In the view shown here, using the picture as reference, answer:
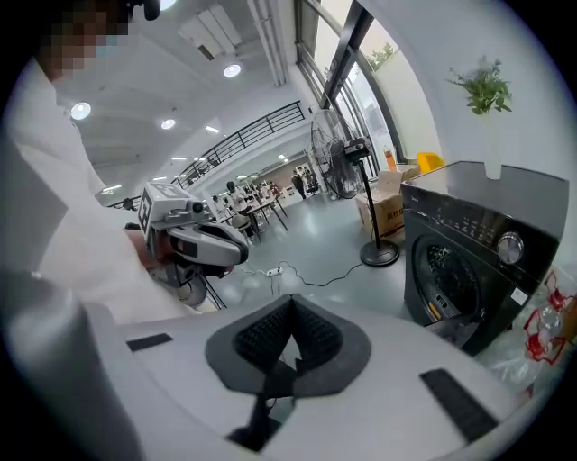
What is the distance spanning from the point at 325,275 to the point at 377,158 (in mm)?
2306

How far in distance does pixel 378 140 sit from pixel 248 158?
13.927ft

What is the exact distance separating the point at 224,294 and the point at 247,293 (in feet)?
1.442

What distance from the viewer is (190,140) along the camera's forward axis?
13.625ft

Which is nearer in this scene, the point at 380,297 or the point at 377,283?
the point at 380,297

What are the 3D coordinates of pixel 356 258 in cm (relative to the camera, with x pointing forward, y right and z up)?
(140.0, 73.2, -32.2)

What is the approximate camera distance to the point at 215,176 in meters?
4.848

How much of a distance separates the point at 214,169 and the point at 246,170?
1298 mm

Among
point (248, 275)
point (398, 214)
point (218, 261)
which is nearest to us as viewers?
point (218, 261)

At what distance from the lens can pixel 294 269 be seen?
1718mm

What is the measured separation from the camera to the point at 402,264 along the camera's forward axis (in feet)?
3.406

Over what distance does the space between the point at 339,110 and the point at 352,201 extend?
221.7 centimetres

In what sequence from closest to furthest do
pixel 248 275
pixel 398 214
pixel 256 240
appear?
pixel 398 214 → pixel 248 275 → pixel 256 240

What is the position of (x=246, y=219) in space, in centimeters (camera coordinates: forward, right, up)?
(311.1, -101.8, 24.5)

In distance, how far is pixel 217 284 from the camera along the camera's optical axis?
212.8cm

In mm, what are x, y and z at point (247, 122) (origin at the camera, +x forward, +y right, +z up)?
(4131, -1561, 3965)

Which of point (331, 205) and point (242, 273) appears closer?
point (242, 273)

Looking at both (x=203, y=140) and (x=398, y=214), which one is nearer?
(x=398, y=214)

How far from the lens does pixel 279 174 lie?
5.306 metres

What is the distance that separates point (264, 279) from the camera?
5.829 ft

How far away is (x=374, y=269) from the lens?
116.0 centimetres

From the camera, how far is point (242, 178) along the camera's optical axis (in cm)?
532.0

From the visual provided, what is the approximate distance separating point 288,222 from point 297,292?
230.3cm
